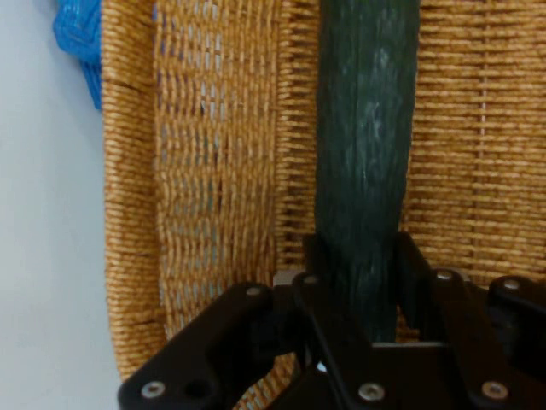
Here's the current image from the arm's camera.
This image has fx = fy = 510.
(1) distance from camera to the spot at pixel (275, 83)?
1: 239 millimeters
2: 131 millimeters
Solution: 1
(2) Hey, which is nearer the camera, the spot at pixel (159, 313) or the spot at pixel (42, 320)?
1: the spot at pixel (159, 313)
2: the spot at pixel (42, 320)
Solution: 1
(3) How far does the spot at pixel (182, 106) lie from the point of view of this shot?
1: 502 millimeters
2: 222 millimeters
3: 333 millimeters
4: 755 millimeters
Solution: 2
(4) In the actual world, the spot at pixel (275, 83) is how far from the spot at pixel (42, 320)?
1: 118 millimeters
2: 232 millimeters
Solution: 2
